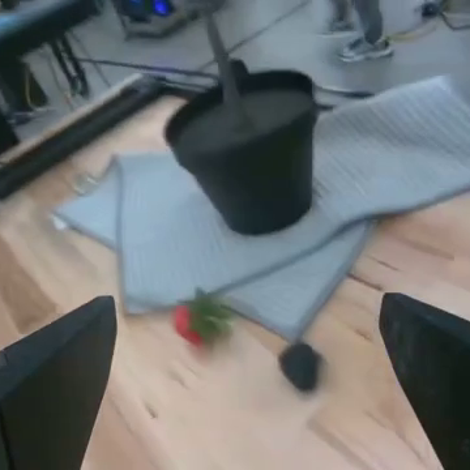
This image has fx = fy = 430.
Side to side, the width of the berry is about 1.0 inches.
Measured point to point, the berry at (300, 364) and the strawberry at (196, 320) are 2.9 inches apart.
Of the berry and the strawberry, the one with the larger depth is the strawberry.
